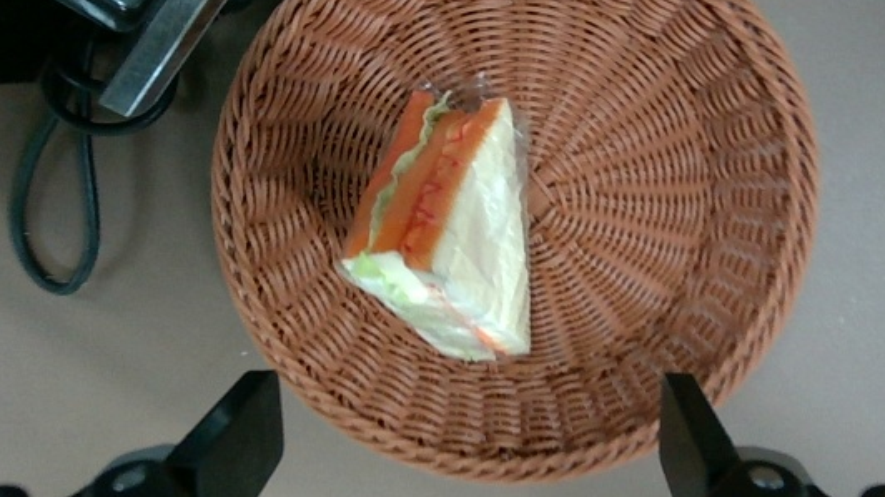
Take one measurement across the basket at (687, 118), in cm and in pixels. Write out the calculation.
Real size ≈ 28.8 cm
Edge pixels: (267, 356), (760, 16)
Apparent size = √((760 - 267)² + (356 - 16)²) = 599 px
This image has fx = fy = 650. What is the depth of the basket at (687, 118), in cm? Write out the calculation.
Distance = focal length × real size / apparent size = 650 × 28.8 / 599 = 31.3 cm
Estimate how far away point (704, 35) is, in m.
0.313
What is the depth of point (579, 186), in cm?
34.6
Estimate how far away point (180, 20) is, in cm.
26.1
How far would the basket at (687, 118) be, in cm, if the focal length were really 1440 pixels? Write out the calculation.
Distance = focal length × real size / apparent size = 1440 × 28.8 / 599 = 69.2 cm
